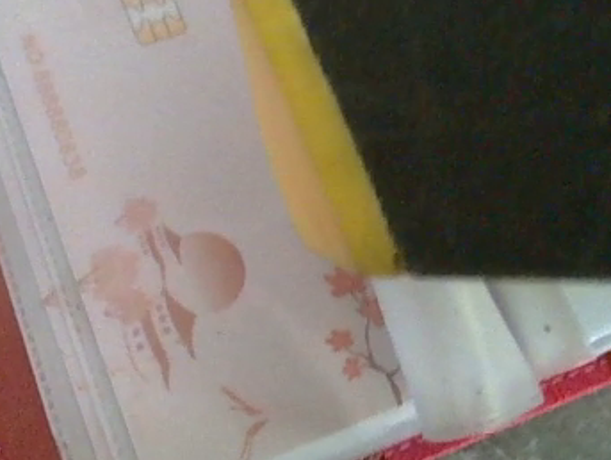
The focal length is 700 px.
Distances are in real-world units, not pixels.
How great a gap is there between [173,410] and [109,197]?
34 mm

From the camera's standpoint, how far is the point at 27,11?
0.377 feet

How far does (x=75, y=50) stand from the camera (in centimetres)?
11.4

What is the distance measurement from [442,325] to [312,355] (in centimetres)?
2.0

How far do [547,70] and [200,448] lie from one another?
0.07 metres

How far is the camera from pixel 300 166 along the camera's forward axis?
0.06m

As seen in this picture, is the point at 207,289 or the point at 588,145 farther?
the point at 207,289

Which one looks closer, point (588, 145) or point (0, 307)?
point (588, 145)

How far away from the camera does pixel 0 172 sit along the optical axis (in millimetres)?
108

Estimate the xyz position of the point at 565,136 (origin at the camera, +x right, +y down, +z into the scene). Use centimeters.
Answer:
(1.5, -0.5, 4.3)

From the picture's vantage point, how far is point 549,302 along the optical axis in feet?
0.38

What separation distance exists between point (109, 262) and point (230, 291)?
19mm

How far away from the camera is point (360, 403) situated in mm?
106

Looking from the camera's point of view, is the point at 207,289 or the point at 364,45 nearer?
the point at 364,45

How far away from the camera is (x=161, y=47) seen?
117 mm

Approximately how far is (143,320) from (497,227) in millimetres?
68

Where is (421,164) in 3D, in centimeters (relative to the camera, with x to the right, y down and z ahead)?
(0.8, -0.4, 5.0)

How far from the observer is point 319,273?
0.360 feet

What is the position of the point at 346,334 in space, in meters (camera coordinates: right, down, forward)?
(0.006, 0.016, 0.108)

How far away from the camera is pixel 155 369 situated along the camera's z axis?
0.10 m
